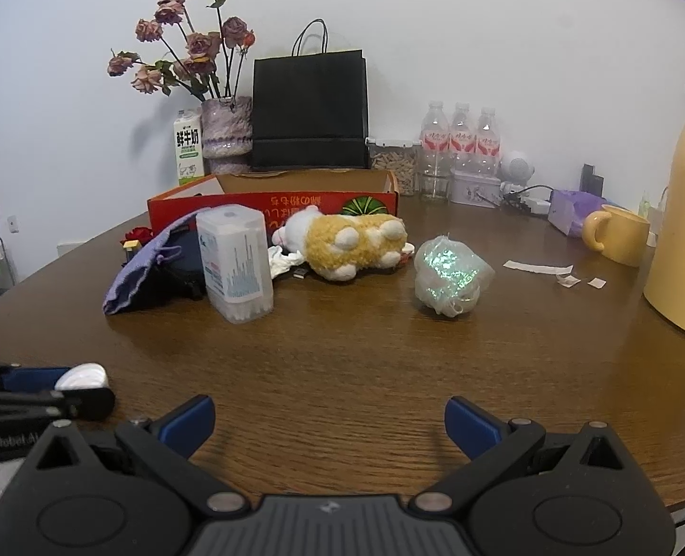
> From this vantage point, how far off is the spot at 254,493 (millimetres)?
approx. 137 millimetres
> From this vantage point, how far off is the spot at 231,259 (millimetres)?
approx. 253 millimetres
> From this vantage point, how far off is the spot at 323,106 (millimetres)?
approx. 704 millimetres
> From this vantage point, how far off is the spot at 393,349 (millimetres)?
approx. 245 millimetres
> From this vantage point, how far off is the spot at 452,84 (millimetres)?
approx. 729 millimetres
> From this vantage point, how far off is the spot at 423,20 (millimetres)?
approx. 671 millimetres
